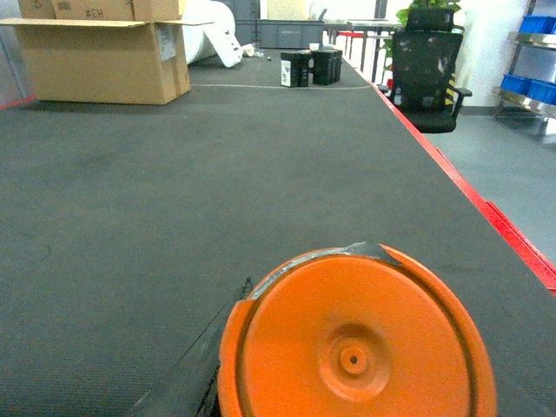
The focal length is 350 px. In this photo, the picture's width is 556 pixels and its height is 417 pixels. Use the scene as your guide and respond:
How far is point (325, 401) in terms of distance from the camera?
63mm

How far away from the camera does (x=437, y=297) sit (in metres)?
0.067

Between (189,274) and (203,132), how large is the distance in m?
0.589

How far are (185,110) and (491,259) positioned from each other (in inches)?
37.83

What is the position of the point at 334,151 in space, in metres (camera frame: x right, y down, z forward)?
(0.118, -0.154, 0.829)

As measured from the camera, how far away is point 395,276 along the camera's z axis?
0.220 feet

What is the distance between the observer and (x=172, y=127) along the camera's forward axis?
96.3 cm

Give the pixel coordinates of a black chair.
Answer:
(426, 74)

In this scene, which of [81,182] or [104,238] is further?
[81,182]

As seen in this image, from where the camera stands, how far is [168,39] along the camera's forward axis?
1151mm

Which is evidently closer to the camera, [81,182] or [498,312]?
[498,312]

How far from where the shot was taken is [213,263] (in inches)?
17.83

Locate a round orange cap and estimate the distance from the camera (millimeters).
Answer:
[356,339], 64 millimeters

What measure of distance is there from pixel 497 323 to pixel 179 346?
13.19 inches

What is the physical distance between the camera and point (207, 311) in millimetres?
384

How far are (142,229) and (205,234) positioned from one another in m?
0.097

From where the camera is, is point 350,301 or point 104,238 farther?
point 104,238

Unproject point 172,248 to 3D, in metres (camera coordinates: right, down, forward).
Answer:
(-0.154, 0.045, 0.481)

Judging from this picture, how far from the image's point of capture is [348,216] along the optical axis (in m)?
0.565
